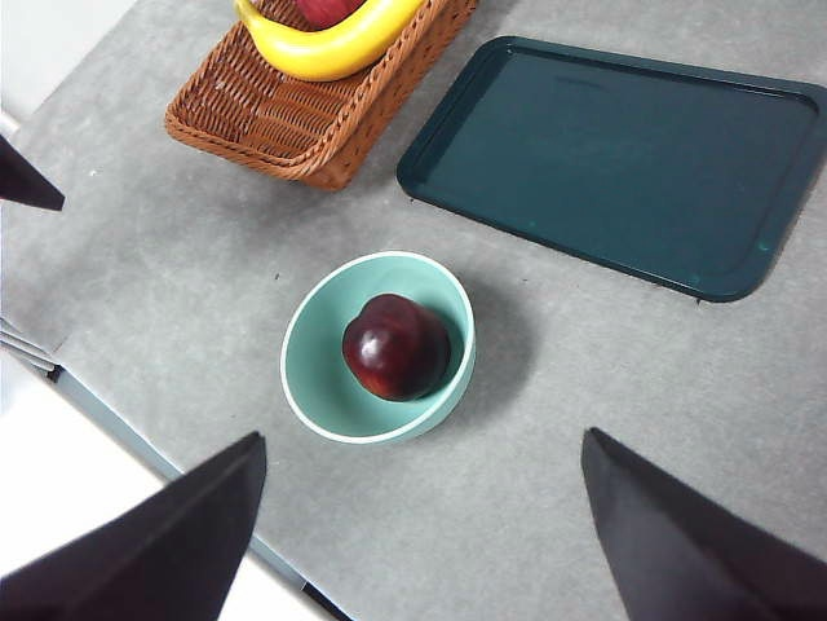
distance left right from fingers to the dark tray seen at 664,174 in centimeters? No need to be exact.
right 16
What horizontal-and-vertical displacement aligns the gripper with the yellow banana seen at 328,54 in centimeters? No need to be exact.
left 8 / up 9
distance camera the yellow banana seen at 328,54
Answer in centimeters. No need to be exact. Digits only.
49
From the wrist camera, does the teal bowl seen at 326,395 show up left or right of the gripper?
left
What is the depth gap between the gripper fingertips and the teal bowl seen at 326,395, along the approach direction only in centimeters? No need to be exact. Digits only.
21
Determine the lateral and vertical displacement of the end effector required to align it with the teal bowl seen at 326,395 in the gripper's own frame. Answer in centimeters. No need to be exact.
left 6 / down 11
